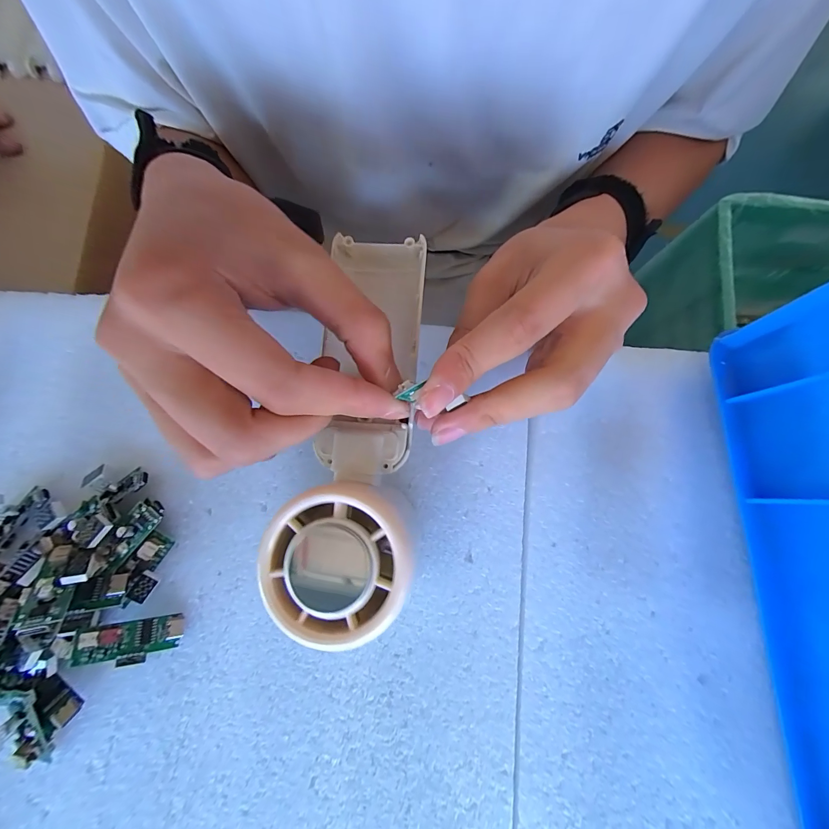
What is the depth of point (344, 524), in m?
0.137
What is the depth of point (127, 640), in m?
0.160
